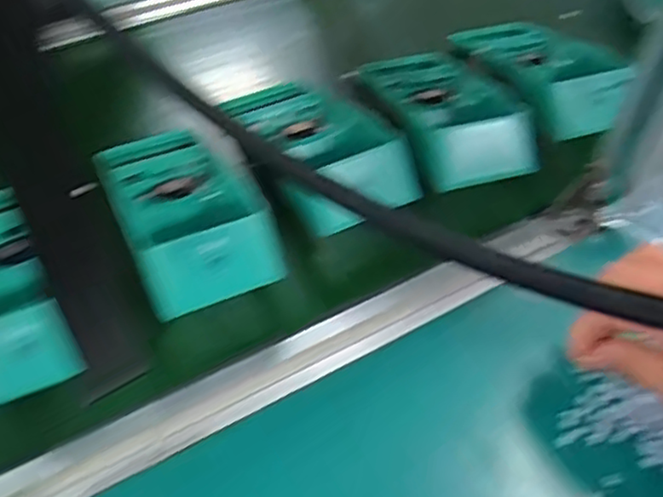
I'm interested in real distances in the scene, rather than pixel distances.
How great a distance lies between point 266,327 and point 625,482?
234mm

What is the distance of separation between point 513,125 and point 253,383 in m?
0.272

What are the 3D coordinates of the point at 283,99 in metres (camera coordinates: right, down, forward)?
(-0.042, -0.130, 0.578)

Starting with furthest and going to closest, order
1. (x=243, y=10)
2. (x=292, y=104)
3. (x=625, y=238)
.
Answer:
(x=243, y=10) > (x=292, y=104) > (x=625, y=238)

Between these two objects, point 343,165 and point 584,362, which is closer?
point 584,362

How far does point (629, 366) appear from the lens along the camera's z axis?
345mm

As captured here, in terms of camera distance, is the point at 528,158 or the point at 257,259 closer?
the point at 257,259

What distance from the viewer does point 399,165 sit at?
47.9cm

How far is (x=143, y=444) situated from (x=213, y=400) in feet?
0.151

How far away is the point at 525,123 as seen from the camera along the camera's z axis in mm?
504

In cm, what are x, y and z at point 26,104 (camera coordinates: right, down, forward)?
(-34.6, -16.4, 74.8)

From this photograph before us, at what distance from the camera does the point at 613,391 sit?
0.394m

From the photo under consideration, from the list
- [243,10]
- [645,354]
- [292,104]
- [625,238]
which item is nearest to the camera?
[645,354]

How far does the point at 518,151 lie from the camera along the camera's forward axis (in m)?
0.501

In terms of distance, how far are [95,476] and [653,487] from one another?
30.6 centimetres

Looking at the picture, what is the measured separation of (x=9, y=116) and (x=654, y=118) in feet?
2.177

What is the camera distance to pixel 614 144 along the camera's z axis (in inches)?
18.08

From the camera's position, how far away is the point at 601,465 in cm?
36.7

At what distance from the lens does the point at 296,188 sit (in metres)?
0.494

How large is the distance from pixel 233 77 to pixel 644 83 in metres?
0.496

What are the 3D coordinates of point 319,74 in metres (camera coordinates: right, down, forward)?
(-0.015, -0.213, 0.807)

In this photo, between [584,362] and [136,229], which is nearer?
[584,362]

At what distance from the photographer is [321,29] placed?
2.580ft
